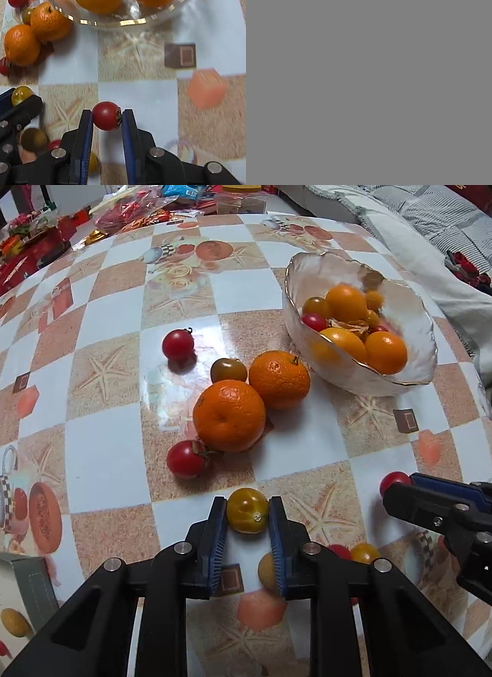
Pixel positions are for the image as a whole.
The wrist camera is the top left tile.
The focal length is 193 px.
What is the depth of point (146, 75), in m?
0.146
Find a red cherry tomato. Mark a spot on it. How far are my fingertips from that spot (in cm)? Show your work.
Where the fingertips would meet: at (107, 121), depth ≈ 12.9 cm
Red cherry tomato: at (106, 116), depth ≈ 12.0 cm
Ahead = object depth - fingertip depth = 12.0 - 12.9 = -0.9 cm
Right of the fingertips ≈ -0.1 cm
Down from the fingertips ≈ -0.6 cm
Straight-line distance = √(ahead² + right² + down²) = √((-0.9)² + (-0.1)² + (-0.6)²) = 1.1 cm
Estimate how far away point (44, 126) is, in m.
0.171
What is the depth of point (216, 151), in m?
0.118
